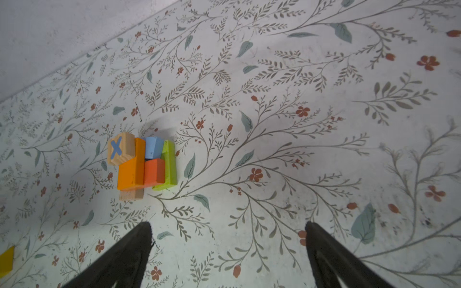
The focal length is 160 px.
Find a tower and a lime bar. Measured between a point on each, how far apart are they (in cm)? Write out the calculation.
Tower: at (144, 164), depth ~ 20.8 cm
Lime bar: at (169, 164), depth ~ 21.8 cm
Gap across the image ~ 2.9 cm
Depth gap = 21.8 - 20.8 = 1.0 cm
Total distance = sqrt(gap across the image**2 + depth gap**2) = sqrt(2.9**2 + 1.0**2) = 3.1 cm
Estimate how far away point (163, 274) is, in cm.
19.1
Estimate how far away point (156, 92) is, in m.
0.290
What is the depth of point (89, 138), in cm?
31.4
